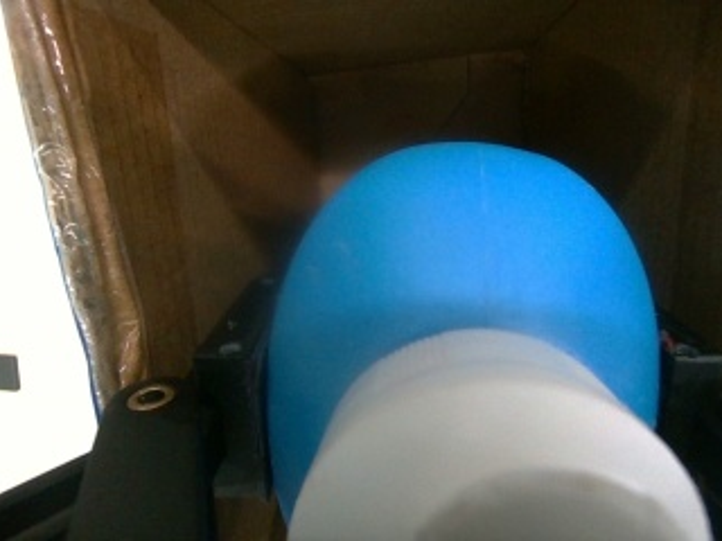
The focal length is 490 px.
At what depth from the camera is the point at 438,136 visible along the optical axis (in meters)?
0.21

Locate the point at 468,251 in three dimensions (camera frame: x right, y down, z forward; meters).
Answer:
(0.016, -0.003, 0.072)

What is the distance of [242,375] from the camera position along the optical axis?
0.244 feet

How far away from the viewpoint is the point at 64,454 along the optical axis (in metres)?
0.30

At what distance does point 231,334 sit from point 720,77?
0.09 m

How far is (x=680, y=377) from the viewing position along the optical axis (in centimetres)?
7.1

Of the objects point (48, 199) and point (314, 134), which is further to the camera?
point (314, 134)

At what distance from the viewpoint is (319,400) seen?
7.6 centimetres

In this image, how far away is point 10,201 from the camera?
263 millimetres

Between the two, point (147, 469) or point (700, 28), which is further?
point (700, 28)

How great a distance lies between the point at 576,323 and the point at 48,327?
0.959ft

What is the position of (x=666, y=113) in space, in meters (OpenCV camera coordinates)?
(0.053, -0.027, 0.082)

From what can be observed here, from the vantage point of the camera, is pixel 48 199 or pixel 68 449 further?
pixel 68 449

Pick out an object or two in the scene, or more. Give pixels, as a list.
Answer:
- brown cardboard walls [199,170]
- white cap [465,339]

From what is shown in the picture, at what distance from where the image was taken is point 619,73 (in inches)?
3.91

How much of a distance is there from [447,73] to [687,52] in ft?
0.46

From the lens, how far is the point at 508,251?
72 mm

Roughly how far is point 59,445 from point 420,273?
0.31 meters
